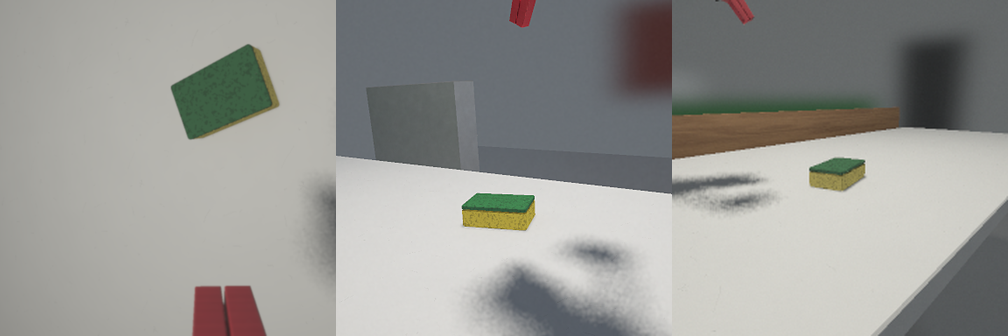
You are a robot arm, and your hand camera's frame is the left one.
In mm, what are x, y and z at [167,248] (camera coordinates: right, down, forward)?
(-1, 108, 451)

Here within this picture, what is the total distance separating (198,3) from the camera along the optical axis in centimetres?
38.1

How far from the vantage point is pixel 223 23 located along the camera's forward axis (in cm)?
36.8

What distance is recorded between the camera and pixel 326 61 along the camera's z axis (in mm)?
317

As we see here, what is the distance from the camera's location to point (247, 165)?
374 mm

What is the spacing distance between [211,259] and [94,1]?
1.228 feet

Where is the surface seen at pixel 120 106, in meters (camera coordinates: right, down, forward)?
(-0.064, -0.084, 0.462)

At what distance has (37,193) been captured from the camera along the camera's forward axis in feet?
1.92

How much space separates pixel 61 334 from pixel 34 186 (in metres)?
0.26

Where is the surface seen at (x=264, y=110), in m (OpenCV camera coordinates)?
(0.098, -0.058, 0.340)

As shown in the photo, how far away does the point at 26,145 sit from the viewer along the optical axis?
1.913 ft

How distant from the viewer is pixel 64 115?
52.4 cm

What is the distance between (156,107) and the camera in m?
0.43

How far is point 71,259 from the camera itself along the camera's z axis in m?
0.56
